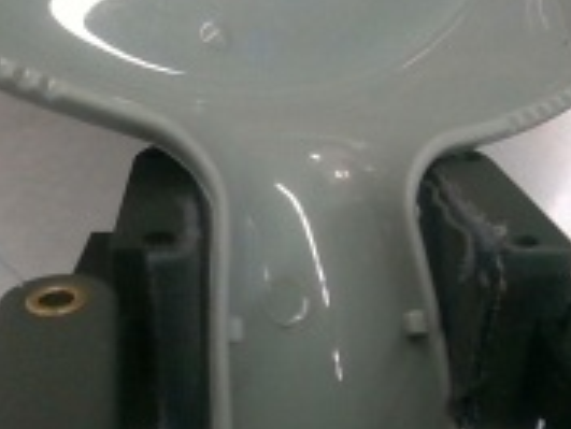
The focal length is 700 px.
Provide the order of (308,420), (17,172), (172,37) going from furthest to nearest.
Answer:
(17,172) → (172,37) → (308,420)

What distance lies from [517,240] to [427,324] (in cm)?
1.7

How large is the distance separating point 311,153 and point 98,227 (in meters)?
0.069

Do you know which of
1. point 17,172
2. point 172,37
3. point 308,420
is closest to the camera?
point 308,420

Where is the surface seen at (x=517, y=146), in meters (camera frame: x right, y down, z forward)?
(0.060, -0.017, 0.186)

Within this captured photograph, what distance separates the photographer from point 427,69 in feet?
0.435

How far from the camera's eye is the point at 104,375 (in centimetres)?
6.4

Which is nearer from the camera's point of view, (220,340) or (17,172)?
(220,340)

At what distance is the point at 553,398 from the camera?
8.0cm

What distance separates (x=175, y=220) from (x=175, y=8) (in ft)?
0.181

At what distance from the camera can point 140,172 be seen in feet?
0.318

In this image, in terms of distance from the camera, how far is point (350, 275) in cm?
9.3

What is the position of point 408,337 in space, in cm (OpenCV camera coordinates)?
(1.6, 1.6, 9.0)

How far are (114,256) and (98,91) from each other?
2.5cm

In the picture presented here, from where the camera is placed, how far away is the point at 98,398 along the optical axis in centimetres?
6.1

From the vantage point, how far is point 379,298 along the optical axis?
0.092 meters

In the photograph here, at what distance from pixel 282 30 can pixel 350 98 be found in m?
0.019

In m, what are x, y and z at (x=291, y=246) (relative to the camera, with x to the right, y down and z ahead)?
(0.001, 0.004, 0.094)

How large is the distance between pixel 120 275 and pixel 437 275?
0.136 ft

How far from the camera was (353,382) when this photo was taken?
3.44 inches

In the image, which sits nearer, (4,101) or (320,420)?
(320,420)

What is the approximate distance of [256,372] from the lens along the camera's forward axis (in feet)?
0.286

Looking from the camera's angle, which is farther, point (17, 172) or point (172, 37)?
point (17, 172)
